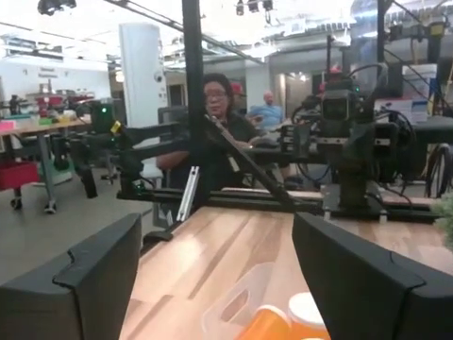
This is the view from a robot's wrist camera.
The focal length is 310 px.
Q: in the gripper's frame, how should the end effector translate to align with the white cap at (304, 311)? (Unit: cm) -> right 9.9 centimeters / down 17.0 centimeters
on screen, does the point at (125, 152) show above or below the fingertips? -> above
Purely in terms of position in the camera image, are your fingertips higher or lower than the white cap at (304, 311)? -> higher
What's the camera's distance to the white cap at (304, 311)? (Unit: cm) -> ~28.9 centimeters
